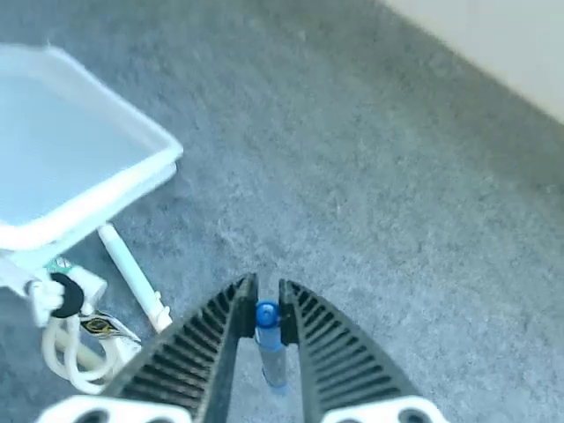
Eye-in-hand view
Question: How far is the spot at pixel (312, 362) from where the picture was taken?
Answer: The spot at pixel (312, 362) appears at a camera distance of 9.1 centimetres.

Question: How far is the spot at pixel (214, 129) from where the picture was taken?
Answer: The spot at pixel (214, 129) appears at a camera distance of 34.0 centimetres.

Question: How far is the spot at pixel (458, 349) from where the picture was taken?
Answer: The spot at pixel (458, 349) appears at a camera distance of 33.0 centimetres.

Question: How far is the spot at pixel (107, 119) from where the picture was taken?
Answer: The spot at pixel (107, 119) appears at a camera distance of 30.8 centimetres.

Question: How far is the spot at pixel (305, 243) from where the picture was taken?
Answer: The spot at pixel (305, 243) appears at a camera distance of 32.7 centimetres.

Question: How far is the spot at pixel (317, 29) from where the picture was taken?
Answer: The spot at pixel (317, 29) appears at a camera distance of 40.3 centimetres.

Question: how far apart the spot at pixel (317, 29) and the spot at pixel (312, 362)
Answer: The straight-line distance between the spot at pixel (317, 29) and the spot at pixel (312, 362) is 38.2 centimetres.

